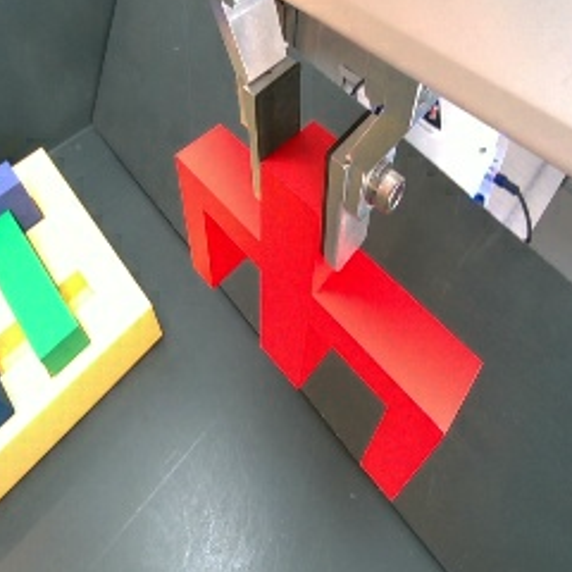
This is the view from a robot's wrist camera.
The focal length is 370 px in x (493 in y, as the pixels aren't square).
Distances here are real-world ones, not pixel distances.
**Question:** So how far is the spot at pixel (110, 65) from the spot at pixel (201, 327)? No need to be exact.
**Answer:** Approximately 310 millimetres.

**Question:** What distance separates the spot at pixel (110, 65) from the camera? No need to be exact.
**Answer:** Approximately 506 millimetres.

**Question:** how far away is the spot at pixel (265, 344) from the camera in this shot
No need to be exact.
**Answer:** Approximately 211 millimetres.

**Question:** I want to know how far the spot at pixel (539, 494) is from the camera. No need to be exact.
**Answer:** Approximately 289 millimetres.

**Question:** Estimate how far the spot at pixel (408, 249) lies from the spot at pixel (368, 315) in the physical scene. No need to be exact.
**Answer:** Approximately 194 millimetres.

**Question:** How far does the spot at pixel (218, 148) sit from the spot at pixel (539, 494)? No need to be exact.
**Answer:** Approximately 309 millimetres.

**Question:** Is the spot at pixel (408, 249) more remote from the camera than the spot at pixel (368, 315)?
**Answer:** Yes.

